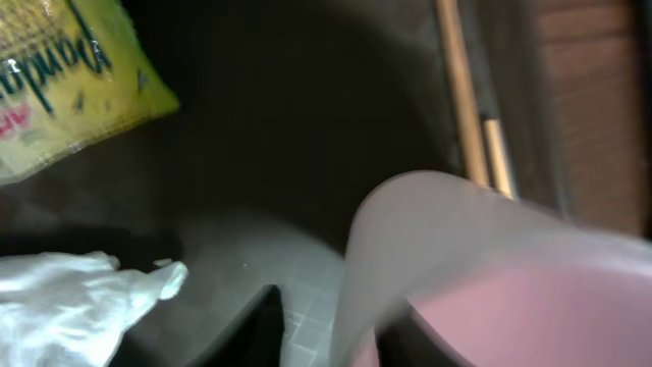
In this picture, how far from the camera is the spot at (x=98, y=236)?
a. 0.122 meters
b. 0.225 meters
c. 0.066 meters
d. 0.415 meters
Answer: a. 0.122 meters
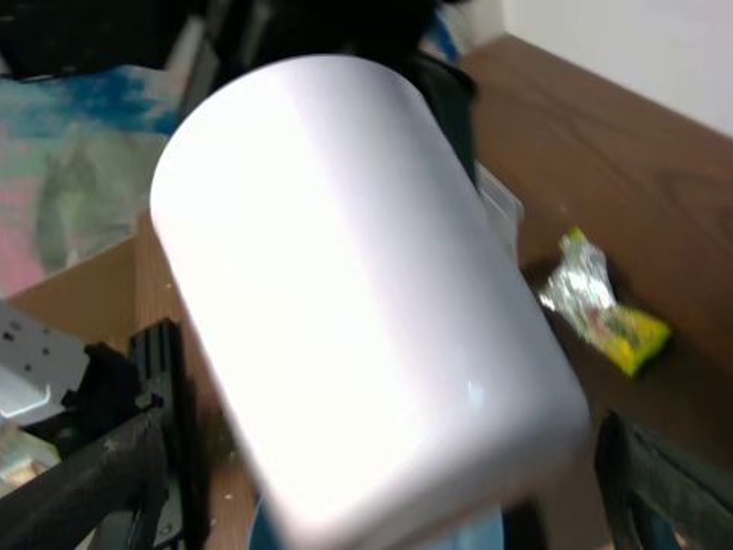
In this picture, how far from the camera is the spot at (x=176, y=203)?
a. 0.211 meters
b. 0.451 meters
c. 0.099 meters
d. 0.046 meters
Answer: c. 0.099 meters
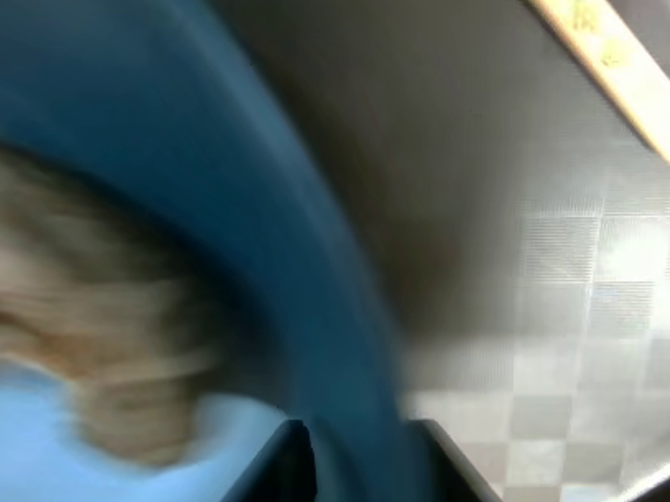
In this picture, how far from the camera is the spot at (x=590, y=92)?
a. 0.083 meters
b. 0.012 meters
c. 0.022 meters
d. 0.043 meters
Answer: a. 0.083 meters
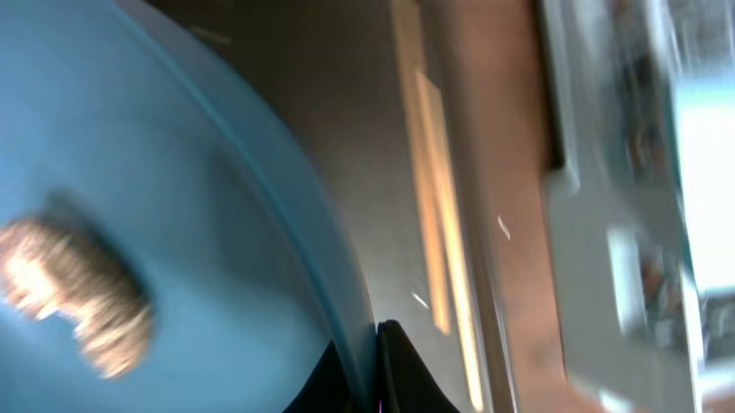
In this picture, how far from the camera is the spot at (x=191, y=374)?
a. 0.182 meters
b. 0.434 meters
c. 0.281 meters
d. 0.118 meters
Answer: d. 0.118 meters
